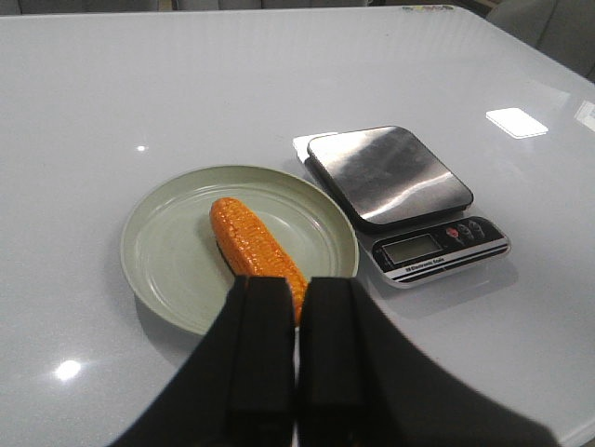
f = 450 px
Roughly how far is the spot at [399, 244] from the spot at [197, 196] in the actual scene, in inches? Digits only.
7.7
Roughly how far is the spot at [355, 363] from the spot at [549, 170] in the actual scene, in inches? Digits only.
23.5
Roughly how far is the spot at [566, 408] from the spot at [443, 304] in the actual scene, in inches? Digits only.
4.5
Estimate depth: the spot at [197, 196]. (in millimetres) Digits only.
442
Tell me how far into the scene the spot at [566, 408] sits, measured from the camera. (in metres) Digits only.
0.348
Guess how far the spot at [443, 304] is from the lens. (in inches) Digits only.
15.9
